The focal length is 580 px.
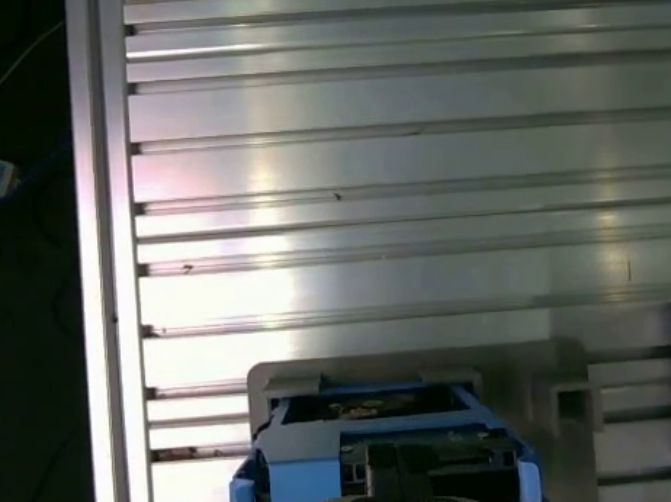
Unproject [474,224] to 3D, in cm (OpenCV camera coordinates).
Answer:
(9.1, -1.8, 37.5)

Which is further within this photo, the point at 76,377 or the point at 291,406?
the point at 76,377

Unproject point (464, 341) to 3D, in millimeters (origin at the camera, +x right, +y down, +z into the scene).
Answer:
(84, 59, 371)

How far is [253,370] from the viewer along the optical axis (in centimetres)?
37.0

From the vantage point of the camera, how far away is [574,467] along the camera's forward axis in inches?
14.28

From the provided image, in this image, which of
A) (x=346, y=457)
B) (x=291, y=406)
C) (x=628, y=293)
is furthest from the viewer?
(x=628, y=293)

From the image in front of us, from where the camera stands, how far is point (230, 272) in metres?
0.378

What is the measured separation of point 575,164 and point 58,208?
111.1 centimetres

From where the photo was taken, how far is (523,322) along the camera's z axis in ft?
1.217

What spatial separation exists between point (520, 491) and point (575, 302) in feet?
0.632

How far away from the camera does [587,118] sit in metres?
0.375

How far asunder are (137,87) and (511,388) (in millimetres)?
315

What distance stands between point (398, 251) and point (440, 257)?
2.8 centimetres

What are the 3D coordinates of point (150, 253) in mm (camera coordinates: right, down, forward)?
(-120, 1, 379)

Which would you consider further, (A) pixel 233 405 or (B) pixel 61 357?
(B) pixel 61 357

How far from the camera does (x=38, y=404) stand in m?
1.196

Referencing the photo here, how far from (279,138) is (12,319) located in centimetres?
105.5

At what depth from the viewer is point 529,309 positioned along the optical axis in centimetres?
37.1

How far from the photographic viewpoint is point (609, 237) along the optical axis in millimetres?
372

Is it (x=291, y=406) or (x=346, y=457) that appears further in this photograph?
(x=291, y=406)

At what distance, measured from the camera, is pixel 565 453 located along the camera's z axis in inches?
14.30

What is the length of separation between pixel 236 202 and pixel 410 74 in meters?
0.143

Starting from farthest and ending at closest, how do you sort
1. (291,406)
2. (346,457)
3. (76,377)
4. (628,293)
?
1. (76,377)
2. (628,293)
3. (291,406)
4. (346,457)
